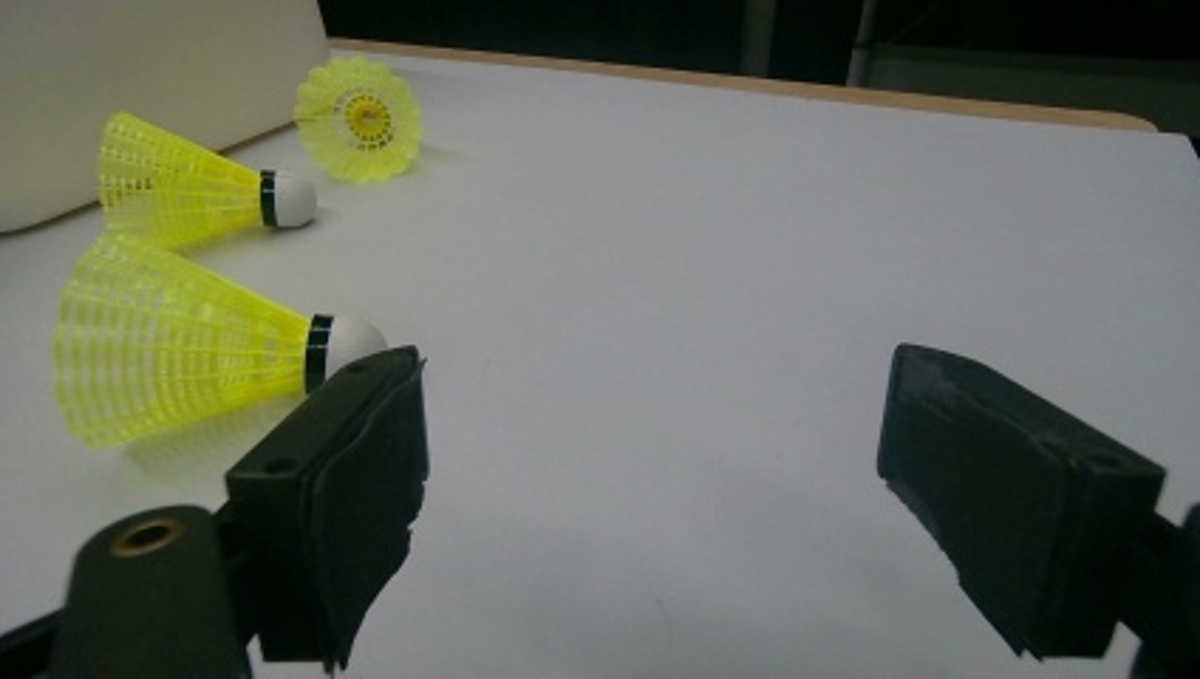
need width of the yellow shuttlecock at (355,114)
~64 millimeters

